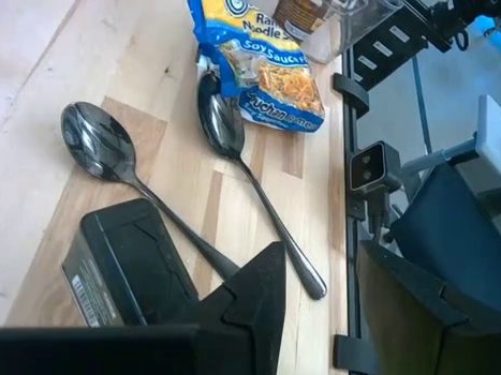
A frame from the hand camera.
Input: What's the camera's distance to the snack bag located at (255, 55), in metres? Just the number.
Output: 0.296
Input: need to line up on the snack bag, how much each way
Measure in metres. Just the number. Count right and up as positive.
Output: [-0.045, 0.068]
